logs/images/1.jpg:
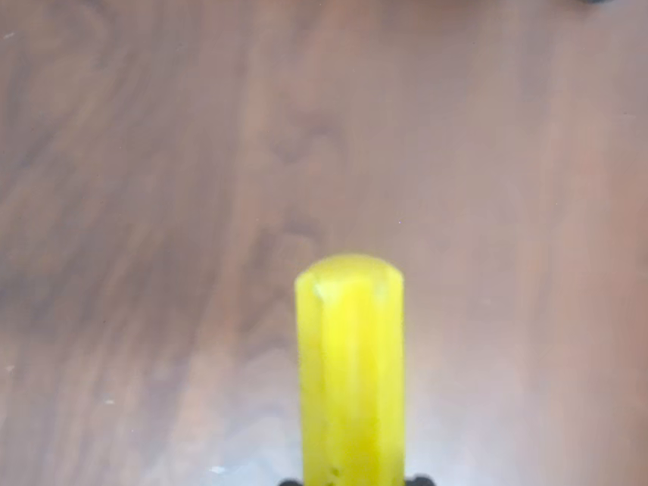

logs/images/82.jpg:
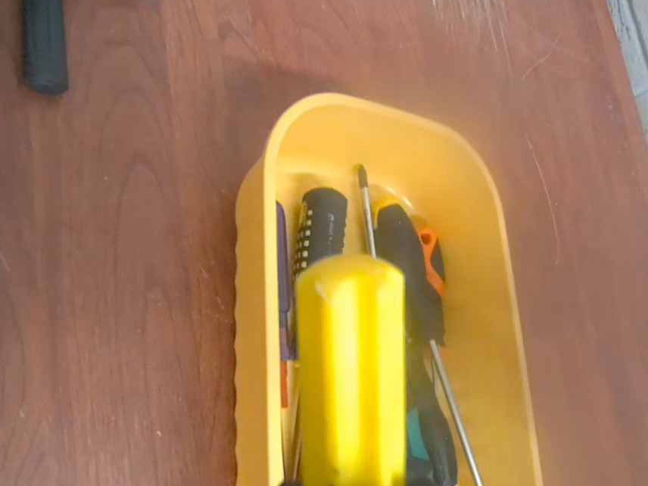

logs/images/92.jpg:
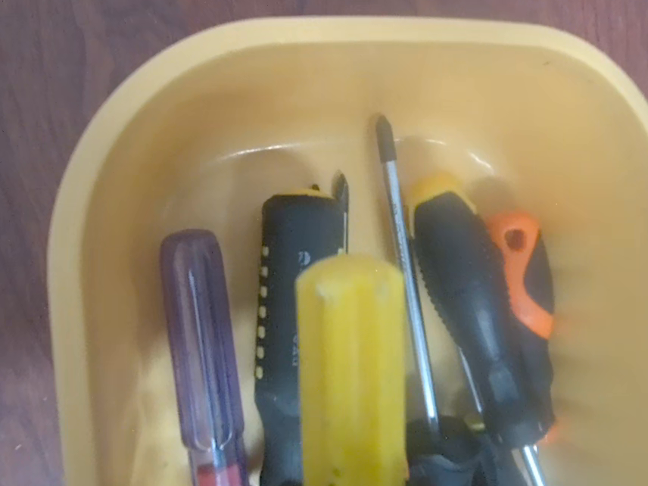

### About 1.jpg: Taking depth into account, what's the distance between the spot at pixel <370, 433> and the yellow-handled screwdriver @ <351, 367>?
The 3D distance between the spot at pixel <370, 433> and the yellow-handled screwdriver @ <351, 367> comes to 0.9 centimetres.

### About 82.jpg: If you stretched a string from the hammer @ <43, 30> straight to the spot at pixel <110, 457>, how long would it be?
The direct distance between the hammer @ <43, 30> and the spot at pixel <110, 457> works out to 18.7 centimetres.

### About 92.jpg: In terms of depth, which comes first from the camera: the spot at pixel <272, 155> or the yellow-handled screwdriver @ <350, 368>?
Of the spot at pixel <272, 155> and the yellow-handled screwdriver @ <350, 368>, nearest the camera position is the yellow-handled screwdriver @ <350, 368>.

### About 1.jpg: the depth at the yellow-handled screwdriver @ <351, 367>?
From the lens, the yellow-handled screwdriver @ <351, 367> is about 6.5 centimetres away.

